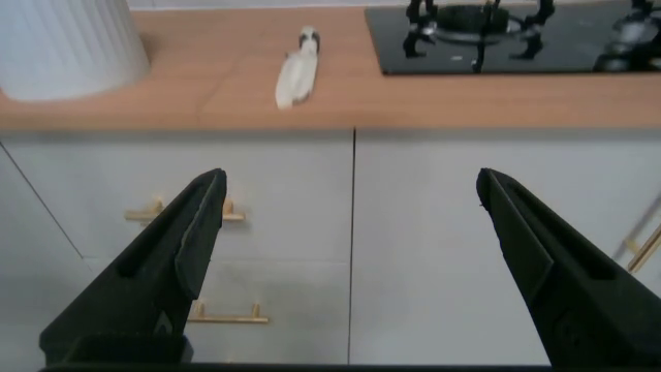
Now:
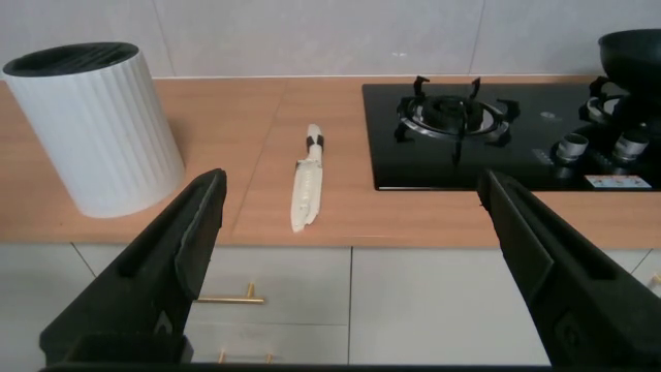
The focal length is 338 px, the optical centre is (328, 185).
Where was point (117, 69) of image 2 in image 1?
out of view
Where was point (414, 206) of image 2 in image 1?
[431, 88]
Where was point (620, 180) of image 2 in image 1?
out of view
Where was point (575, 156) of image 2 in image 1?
[626, 46]
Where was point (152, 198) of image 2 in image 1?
[104, 81]
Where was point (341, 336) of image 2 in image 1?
[340, 281]
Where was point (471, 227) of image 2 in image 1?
[506, 105]
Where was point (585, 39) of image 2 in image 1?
out of view
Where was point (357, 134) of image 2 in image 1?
[359, 38]
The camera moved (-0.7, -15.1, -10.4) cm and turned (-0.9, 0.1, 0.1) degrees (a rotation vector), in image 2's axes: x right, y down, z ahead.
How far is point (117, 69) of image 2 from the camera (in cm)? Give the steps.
Match in image 1: out of view, so can't triangulate
Estimated depth ≈ 41.4 cm
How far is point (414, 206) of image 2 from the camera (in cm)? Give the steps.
Match in image 1: (431, 88)
Lens distortion: small
Corrected for the turn = (431, 88) rotated by (0.9, -0.1, -0.1) degrees = (431, 82)
Shift in y = 82 - 206 = -124 px
Pixels from centre = 82 - 185 = -103 px
Depth = (focal length * move down - pixels from centre * move ahead) / shift = (338 * (-15.1) - (-103) * (-10.4)) / (-124) = (-5103.8 - 1071.2) / (-124) = -6175 / (-124) = 49.8 cm
